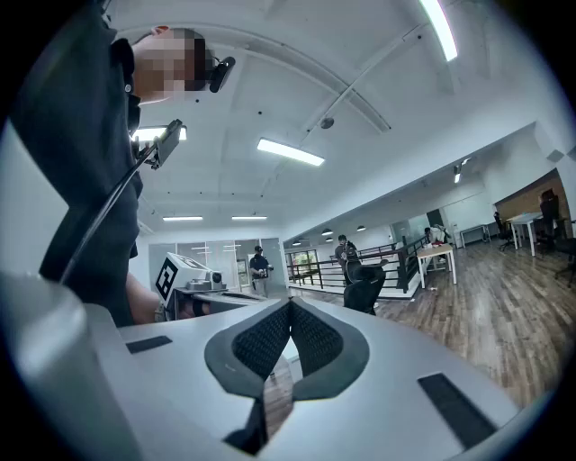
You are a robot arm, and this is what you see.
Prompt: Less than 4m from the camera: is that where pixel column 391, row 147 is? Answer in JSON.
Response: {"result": true}

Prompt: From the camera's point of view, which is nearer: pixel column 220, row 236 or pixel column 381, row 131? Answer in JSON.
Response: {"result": "pixel column 381, row 131"}

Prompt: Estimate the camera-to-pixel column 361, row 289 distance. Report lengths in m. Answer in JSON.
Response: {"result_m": 1.0}

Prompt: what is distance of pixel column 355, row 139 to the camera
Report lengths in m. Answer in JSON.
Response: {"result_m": 2.6}

